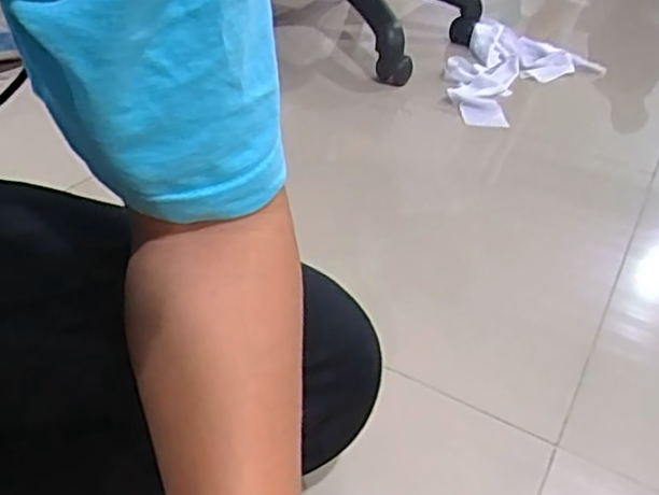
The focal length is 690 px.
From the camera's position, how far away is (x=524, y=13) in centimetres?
223.8

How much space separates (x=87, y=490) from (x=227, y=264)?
200 mm

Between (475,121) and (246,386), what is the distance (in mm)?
785

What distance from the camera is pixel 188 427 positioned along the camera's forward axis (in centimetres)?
33.0

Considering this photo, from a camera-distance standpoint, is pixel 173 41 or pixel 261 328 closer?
pixel 173 41

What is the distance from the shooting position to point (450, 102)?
1068mm

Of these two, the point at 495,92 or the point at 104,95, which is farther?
the point at 495,92

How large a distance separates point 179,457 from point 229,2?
21.0 cm

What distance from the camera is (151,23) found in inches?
10.77

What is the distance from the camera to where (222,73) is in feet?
0.985

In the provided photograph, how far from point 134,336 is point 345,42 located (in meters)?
1.169

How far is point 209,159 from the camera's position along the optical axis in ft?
1.045

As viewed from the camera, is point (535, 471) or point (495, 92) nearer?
point (535, 471)

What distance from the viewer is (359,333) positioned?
1.516 feet

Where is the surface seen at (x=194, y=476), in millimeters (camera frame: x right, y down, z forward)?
(-64, 108, 326)

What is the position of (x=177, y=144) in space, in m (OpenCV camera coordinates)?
(-0.068, -0.046, 0.308)

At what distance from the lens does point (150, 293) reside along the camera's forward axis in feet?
1.130

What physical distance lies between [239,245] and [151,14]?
119 mm

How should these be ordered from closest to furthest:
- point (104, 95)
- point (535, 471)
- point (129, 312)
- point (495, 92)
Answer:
point (104, 95), point (129, 312), point (535, 471), point (495, 92)

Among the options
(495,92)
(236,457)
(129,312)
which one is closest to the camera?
(236,457)

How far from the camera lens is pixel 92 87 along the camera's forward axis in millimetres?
277

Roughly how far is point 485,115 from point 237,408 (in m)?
0.797

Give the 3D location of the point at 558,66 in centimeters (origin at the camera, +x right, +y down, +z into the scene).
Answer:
(38.2, -30.3, 115.0)
